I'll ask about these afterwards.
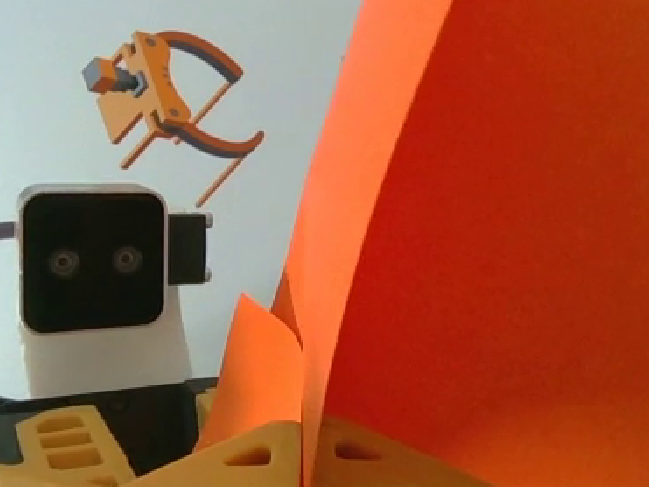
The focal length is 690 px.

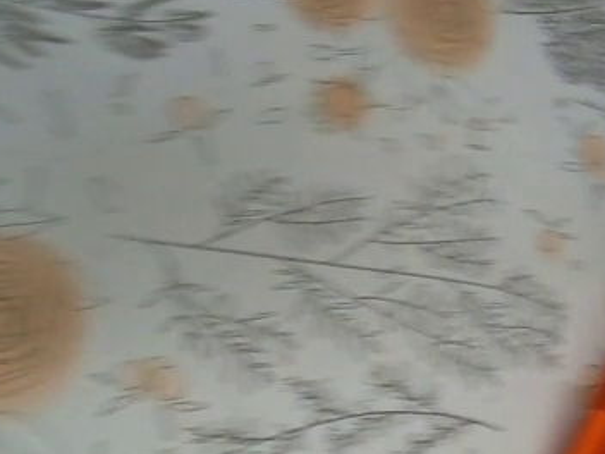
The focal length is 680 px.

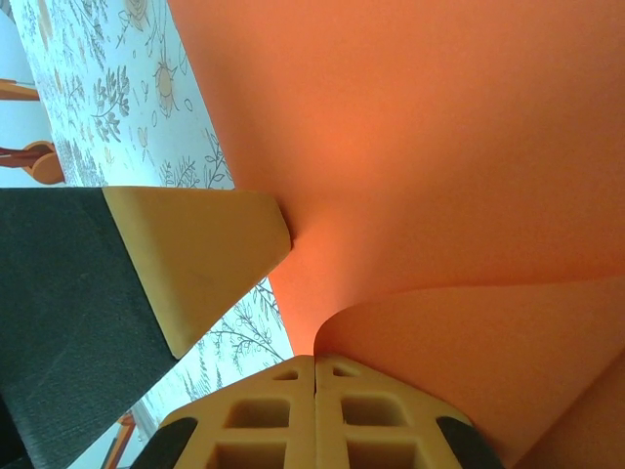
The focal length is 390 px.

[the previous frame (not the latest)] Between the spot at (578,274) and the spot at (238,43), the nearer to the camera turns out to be the spot at (238,43).
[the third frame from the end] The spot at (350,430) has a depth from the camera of 88 millimeters.
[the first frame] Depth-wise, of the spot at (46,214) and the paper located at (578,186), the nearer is the paper located at (578,186).
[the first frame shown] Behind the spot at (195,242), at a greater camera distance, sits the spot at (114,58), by 433 millimeters.
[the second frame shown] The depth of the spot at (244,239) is 201 millimeters.
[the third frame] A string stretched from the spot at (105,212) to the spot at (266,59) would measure 48 millimeters.
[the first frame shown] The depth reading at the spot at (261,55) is 688 millimeters.
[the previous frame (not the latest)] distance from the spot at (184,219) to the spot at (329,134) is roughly 54 millimeters
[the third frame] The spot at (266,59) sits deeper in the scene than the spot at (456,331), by 23 millimeters.
